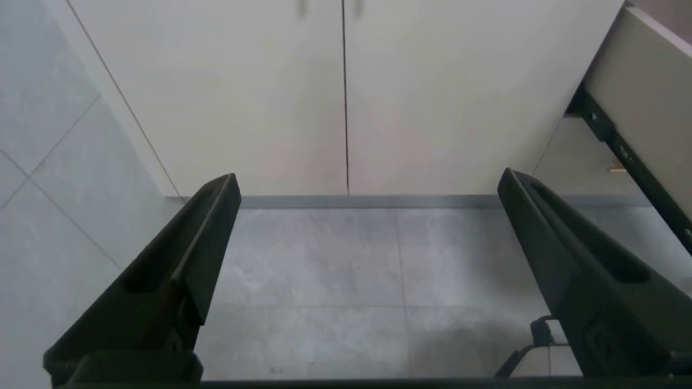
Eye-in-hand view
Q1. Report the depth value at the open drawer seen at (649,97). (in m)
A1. about 0.504 metres

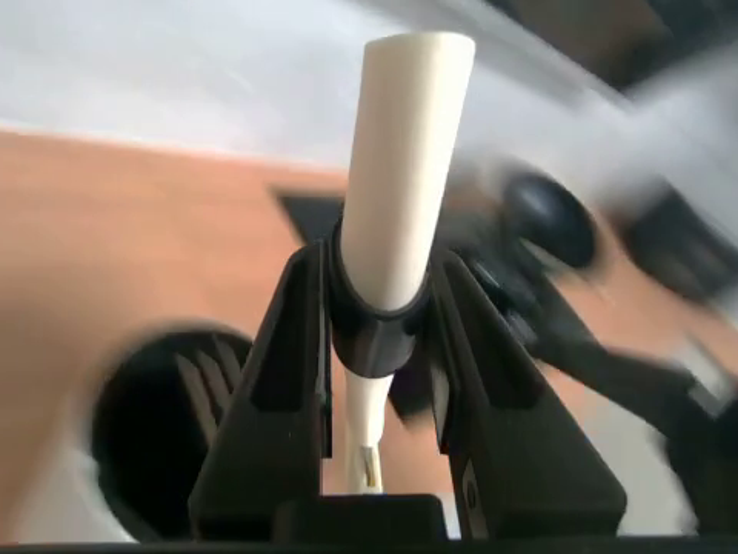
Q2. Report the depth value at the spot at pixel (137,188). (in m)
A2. about 0.647 metres

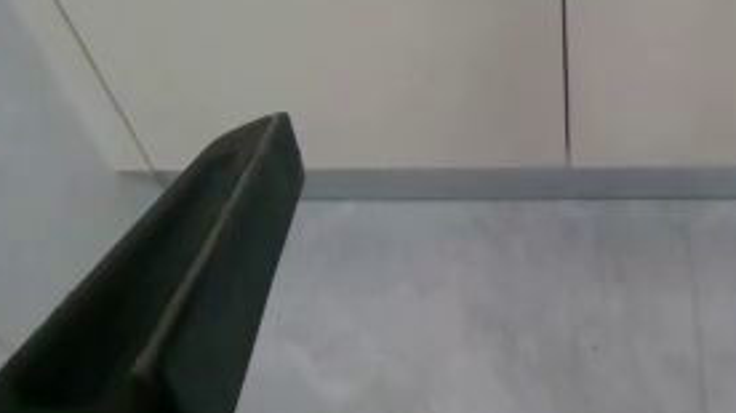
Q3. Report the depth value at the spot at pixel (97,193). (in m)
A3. about 0.921 metres

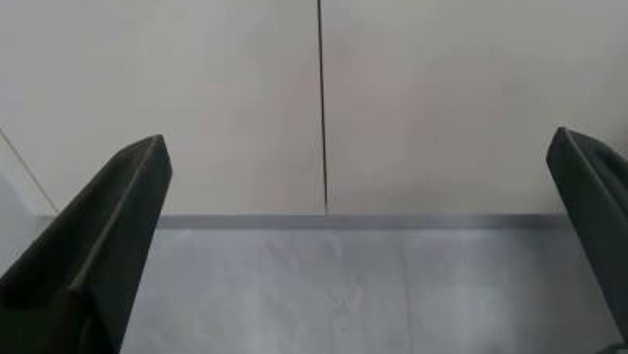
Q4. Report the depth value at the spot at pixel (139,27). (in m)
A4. about 0.537 metres

